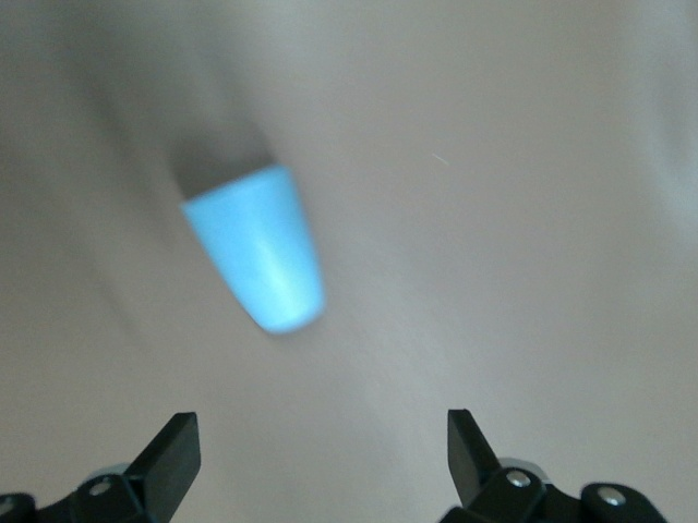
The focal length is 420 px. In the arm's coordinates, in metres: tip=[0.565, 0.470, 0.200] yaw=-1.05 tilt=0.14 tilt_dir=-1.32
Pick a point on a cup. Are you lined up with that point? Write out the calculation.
Cup: pixel (259, 247)
Spot straight below the gripper: (307, 313)
Gap right in the picture ≈ -0.032 m
Gap up in the picture ≈ 0.052 m
Picture right, in the arm's axes = (cos(yaw), sin(yaw)) = (cos(-1.05), sin(-1.05)) = (0.498, -0.867)
Picture up, in the arm's axes = (-sin(yaw), cos(yaw)) = (0.867, 0.498)
Move = gap right × picture right + gap up × picture up = -0.032 × (0.498, -0.867) + 0.052 × (0.867, 0.498) = (0.029, 0.054) m
New position = tip + move = (0.565, 0.470) + (0.029, 0.054) = (0.594, 0.524) m
Distance to move = √(0.029² + 0.054²) = 0.061 m
Lined up (within 0.02 m)? 0.061 ≥ 0.02, so no
